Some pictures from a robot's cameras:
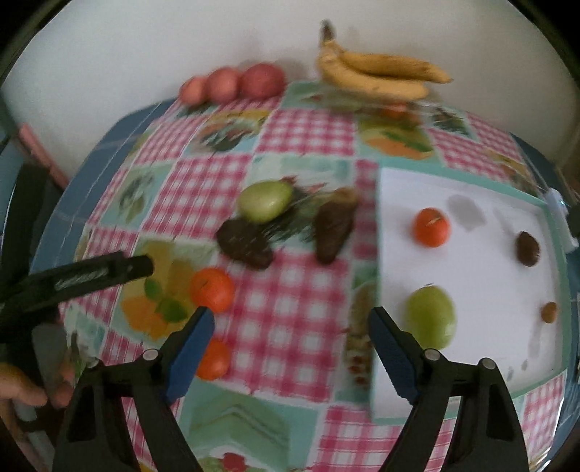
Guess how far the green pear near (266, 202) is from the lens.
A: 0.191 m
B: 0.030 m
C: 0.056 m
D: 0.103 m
A
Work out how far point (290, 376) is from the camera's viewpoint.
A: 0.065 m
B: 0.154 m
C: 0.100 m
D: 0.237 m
B
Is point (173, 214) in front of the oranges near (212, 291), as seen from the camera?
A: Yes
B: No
B
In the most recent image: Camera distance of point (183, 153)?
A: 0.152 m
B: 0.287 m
B
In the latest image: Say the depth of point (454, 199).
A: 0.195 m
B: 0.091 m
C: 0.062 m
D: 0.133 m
A
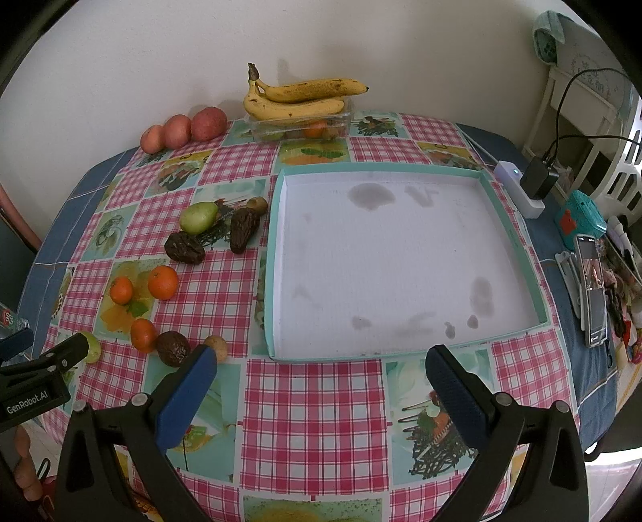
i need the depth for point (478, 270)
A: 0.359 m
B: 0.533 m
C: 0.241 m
C
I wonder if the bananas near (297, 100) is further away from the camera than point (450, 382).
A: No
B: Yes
B
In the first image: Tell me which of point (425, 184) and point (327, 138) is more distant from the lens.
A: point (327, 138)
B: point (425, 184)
A
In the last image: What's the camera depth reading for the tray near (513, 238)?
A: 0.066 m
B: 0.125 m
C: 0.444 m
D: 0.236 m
D
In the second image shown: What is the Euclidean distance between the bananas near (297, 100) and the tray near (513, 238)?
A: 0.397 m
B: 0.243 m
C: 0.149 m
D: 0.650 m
A
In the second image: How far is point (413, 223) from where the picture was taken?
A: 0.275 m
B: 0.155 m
A
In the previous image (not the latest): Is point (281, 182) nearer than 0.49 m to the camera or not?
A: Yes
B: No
A
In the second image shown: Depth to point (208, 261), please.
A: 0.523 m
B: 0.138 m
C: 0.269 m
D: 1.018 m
C
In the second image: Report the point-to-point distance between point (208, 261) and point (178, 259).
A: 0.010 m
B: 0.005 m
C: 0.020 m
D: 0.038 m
D
